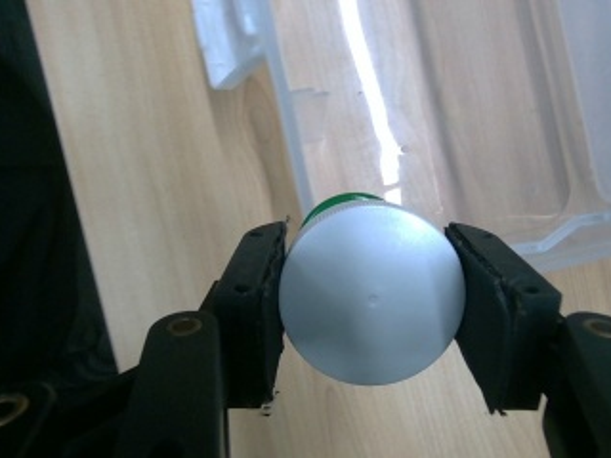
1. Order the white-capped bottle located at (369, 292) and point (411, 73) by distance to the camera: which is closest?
white-capped bottle located at (369, 292)
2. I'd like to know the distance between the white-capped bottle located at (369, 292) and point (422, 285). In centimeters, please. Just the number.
1.1
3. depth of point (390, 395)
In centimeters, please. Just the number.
27.7
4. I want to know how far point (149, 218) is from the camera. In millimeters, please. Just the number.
282
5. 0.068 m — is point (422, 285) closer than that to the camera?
No.
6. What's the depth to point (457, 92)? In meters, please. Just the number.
0.275
